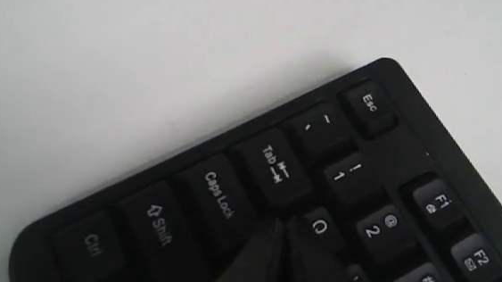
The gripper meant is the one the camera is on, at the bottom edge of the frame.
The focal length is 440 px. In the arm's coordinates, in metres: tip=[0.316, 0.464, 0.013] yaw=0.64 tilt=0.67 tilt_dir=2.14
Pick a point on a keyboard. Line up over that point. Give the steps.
Keyboard: pixel (422, 154)
Spot straight below the gripper: (277, 276)
Gap right in the picture ≈ 0.045 m
Gap up in the picture ≈ 0.037 m
Picture right, in the arm's axes = (cos(yaw), sin(yaw)) = (cos(0.64), sin(0.64)) = (0.802, 0.597)
Picture up, in the arm's axes = (-sin(yaw), cos(yaw)) = (-0.597, 0.802)
Move = gap right * picture right + gap up * picture up = 0.045 * (0.802, 0.597) + 0.037 * (-0.597, 0.802) = (0.014, 0.057) m
Goal = tip + move = (0.316, 0.464) + (0.014, 0.057) = (0.330, 0.521) m
Distance to move = sqrt(0.014^2 + 0.057^2) = 0.059 m
Lined up before the move (within 0.02 m)? 0.059 >= 0.02, so no
